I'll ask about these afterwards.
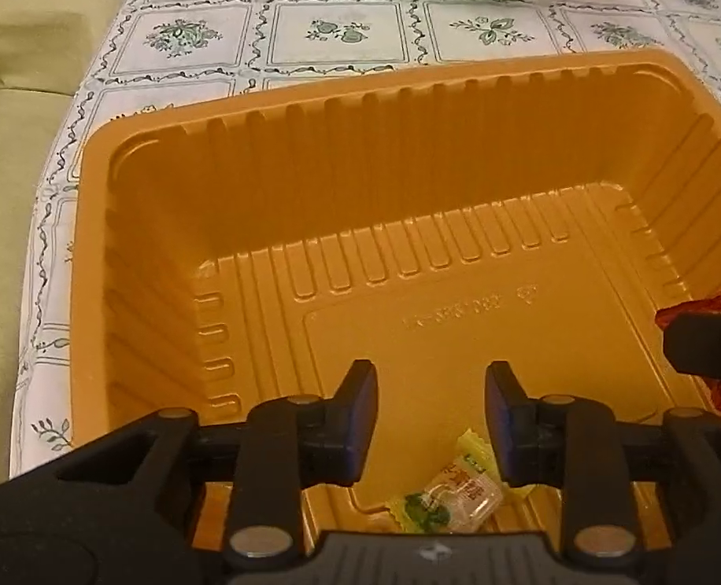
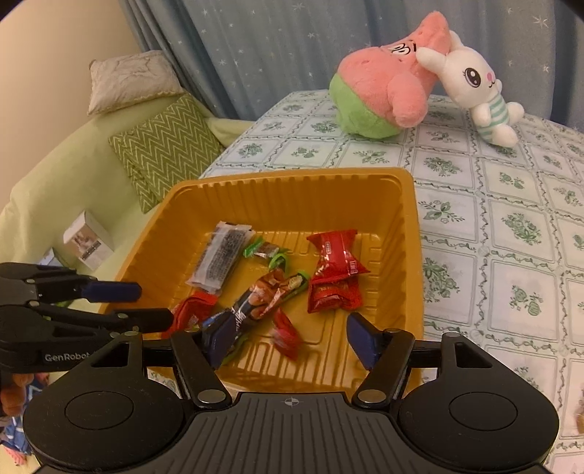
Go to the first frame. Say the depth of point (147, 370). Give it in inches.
7.2 inches
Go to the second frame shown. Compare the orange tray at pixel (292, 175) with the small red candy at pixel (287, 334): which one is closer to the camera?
the small red candy
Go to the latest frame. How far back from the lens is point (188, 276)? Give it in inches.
11.8 inches
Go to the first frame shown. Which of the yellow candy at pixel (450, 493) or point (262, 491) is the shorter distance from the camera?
point (262, 491)
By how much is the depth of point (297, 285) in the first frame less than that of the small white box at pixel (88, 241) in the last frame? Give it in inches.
23.4 inches
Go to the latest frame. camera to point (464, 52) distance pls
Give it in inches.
9.8 inches
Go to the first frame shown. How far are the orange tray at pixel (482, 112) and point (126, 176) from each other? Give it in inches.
5.8 inches
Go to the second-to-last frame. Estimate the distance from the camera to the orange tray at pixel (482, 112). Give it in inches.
9.3 inches
